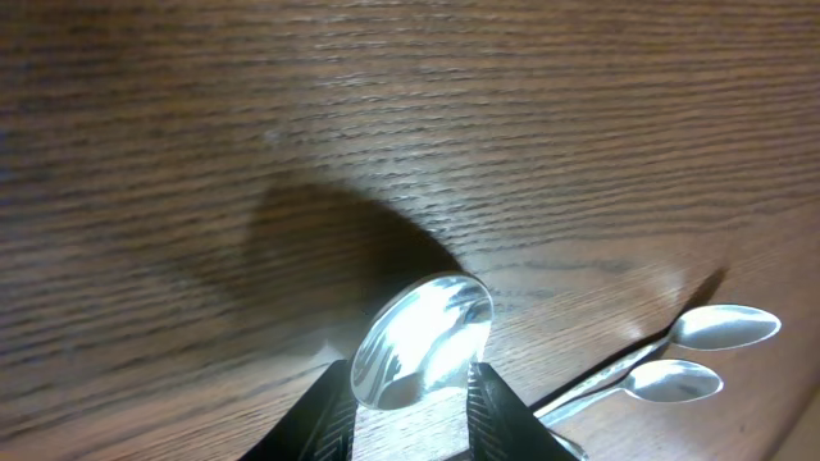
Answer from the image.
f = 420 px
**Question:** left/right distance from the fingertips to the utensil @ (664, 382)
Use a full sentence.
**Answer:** Measured left/right from the fingertips, the utensil @ (664, 382) sits 12 centimeters right.

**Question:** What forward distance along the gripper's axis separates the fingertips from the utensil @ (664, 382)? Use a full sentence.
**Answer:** To be level with the utensil @ (664, 382), the gripper must still advance 7 centimeters.

